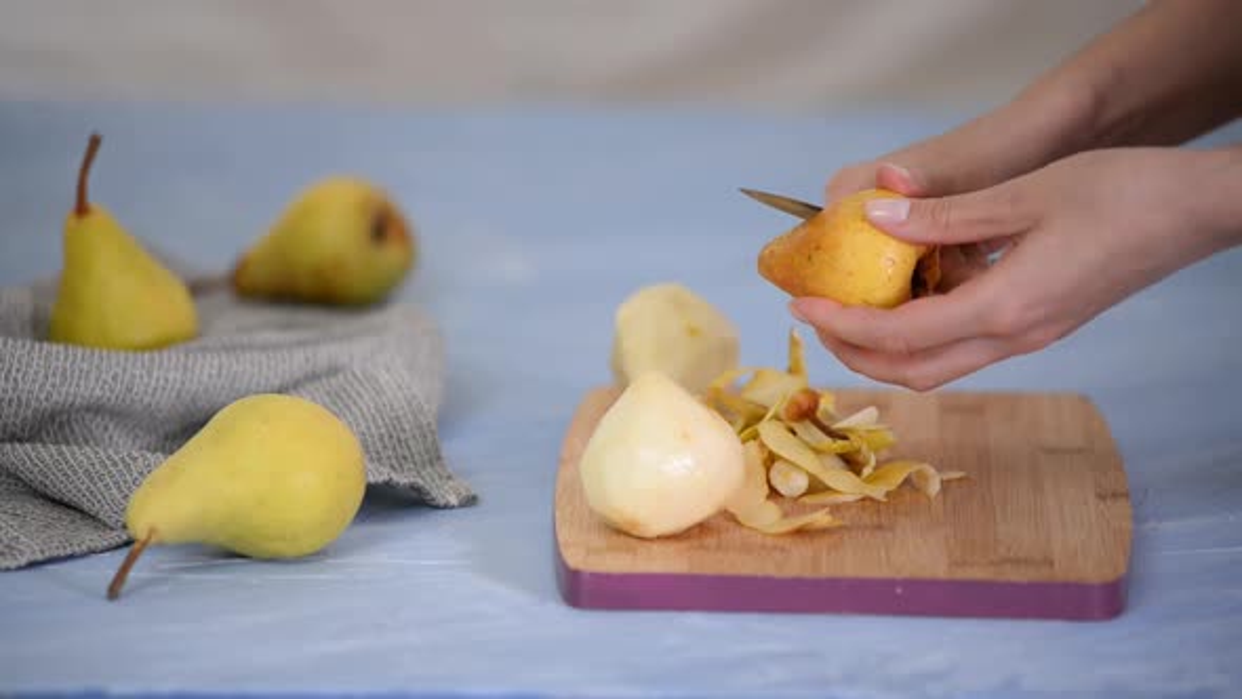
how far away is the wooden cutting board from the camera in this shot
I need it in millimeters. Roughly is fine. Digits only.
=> 1023
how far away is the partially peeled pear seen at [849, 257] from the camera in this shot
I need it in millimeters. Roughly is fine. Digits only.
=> 1060
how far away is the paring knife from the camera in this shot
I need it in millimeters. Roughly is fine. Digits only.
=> 1090
